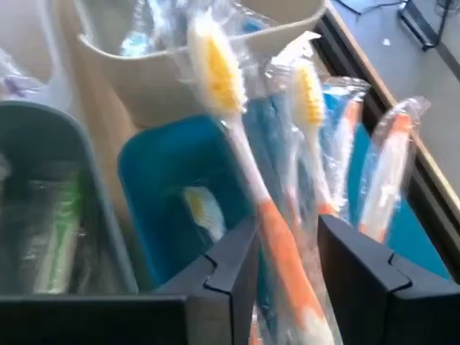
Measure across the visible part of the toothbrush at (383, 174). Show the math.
True span ≈ 1.5 cm
Opposite edges: (373, 172), (402, 180)
Apparent span = √((402 - 373)² + (180 - 172)²) = 30 px
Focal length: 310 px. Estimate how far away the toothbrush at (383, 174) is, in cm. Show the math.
Distance = focal length × true span / apparent span = 310 × 1.5 / 30 = 15.5 cm
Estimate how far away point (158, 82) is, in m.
0.167
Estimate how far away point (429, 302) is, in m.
0.047
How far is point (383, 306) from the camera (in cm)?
6.1
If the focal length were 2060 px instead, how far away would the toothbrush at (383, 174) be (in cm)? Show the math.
Distance = focal length × true span / apparent span = 2060 × 1.5 / 30 = 103.0 cm
